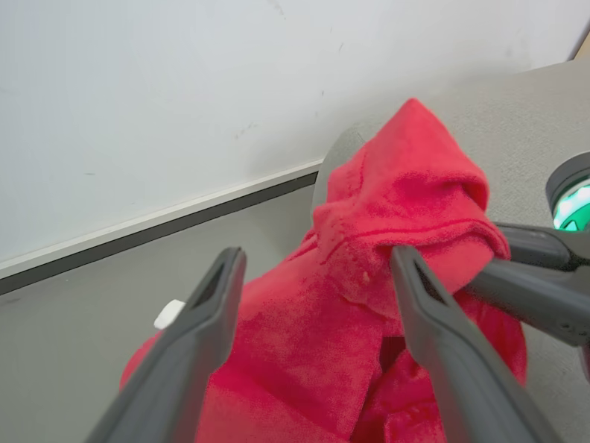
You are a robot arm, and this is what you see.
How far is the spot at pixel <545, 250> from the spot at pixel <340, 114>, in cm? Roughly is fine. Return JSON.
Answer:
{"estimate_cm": 80}
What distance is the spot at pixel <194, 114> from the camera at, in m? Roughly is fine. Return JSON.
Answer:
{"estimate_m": 0.67}
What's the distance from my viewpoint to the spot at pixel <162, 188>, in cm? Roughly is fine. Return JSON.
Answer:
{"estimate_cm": 73}
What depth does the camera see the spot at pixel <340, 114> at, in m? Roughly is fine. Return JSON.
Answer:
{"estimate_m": 0.89}
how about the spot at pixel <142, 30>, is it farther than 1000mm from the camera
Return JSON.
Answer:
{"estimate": false}
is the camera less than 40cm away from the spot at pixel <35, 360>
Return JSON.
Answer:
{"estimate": false}
